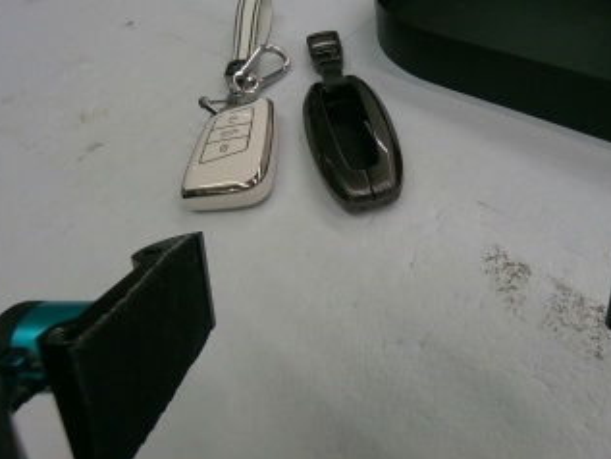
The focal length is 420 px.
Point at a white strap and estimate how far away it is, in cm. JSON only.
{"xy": [251, 39], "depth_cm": 26.6}
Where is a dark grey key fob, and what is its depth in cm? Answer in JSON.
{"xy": [347, 124], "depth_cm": 20.5}
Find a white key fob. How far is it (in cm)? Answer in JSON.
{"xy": [232, 166], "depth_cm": 18.8}
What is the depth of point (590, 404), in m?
0.129
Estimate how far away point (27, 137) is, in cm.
23.8
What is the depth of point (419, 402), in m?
0.134
